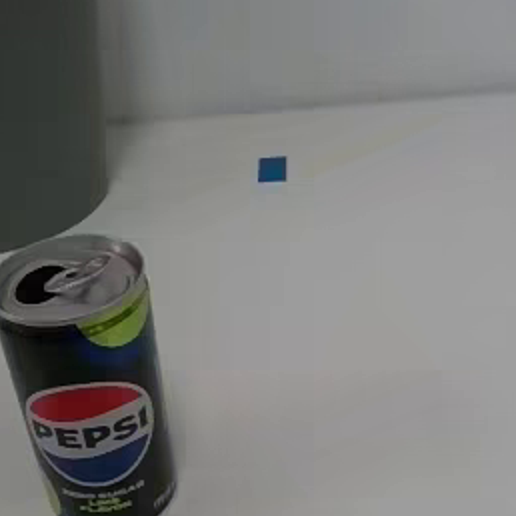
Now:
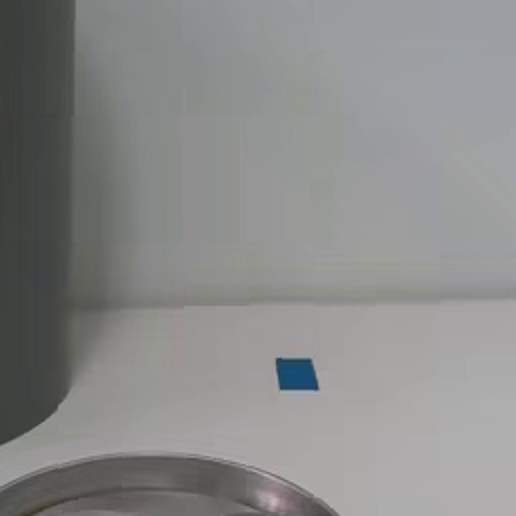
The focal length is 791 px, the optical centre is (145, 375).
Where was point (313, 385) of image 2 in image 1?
[283, 177]
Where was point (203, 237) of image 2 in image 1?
[208, 59]
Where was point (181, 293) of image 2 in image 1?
[193, 106]
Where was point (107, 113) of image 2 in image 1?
out of view
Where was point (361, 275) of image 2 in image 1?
[337, 83]
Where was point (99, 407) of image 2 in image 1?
[128, 201]
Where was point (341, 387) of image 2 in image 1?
[305, 177]
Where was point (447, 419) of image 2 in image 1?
[372, 197]
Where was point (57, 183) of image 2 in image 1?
[85, 41]
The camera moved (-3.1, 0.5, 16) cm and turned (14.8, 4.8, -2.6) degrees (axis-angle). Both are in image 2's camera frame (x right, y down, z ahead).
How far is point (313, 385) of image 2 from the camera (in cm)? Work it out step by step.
Match in image 1: (283, 177)
Lens distortion: small
Corrected for the turn = (283, 177) rotated by (-14.8, -4.8, 2.6) degrees = (216, 391)
Shift in x = 216 - 313 = -97 px
Pixels from centre = 216 - 145 = 71 px
Depth = (focal length × move right - pixels from centre × move ahead) / shift = (791 × (-3.1) - 71 × 16) / (-97) = (-2452.1 - 1136) / (-97) = -3588.1 / (-97) = 37.0 cm
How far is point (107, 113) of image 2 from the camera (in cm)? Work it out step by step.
Match in image 1: out of view, so can't triangulate
Estimated depth ≈ 44.1 cm
